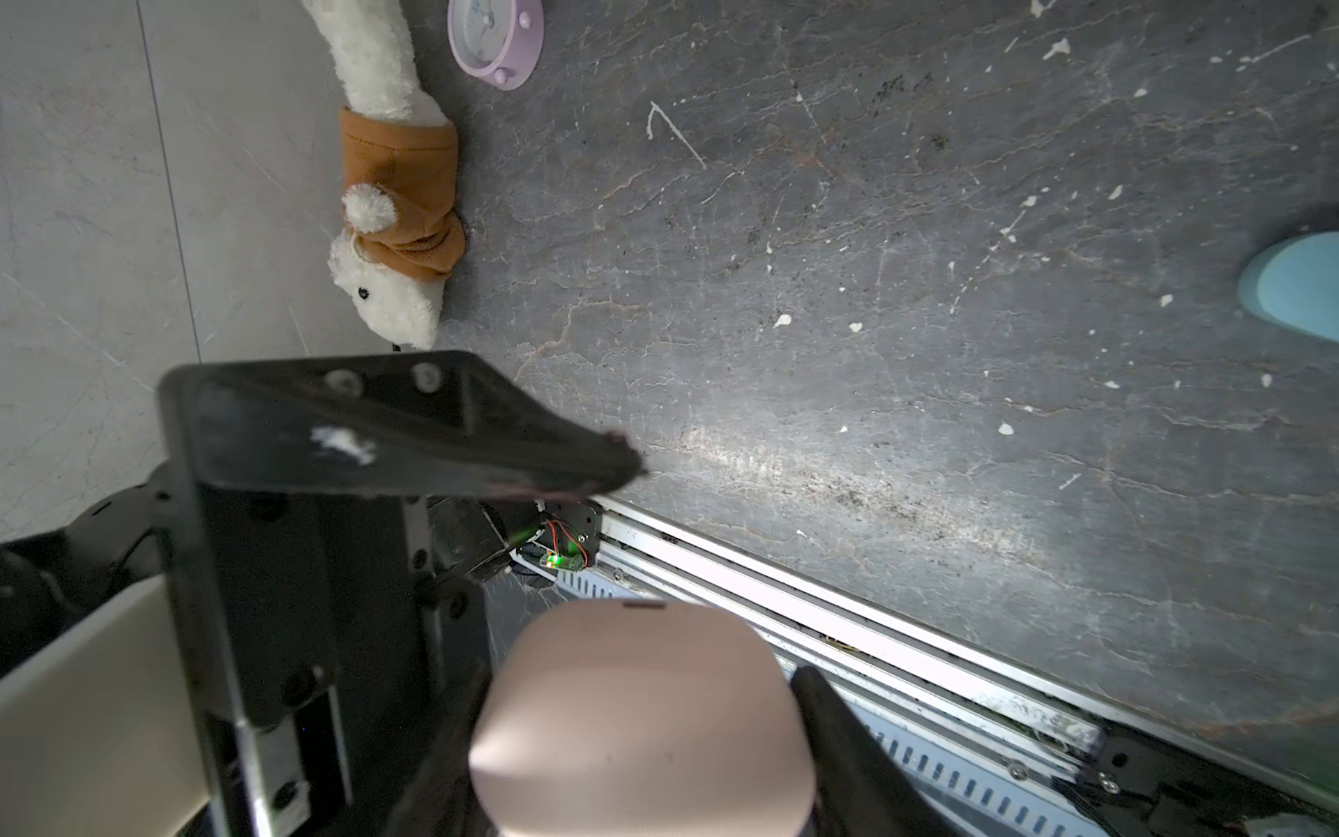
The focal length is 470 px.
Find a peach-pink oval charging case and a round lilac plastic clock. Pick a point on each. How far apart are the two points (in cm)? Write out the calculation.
Peach-pink oval charging case: pixel (646, 724), depth ~ 7.8 cm
Round lilac plastic clock: pixel (496, 32), depth ~ 41.1 cm
Offset across the image ~ 38.7 cm
Depth offset = 41.1 - 7.8 = 33.3 cm
Straight-line distance = sqrt(offset across the image**2 + depth offset**2) = sqrt(38.7**2 + 33.3**2) = 51.1 cm
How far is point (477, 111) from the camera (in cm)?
46.8
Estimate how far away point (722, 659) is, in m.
0.084
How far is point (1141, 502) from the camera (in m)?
0.282
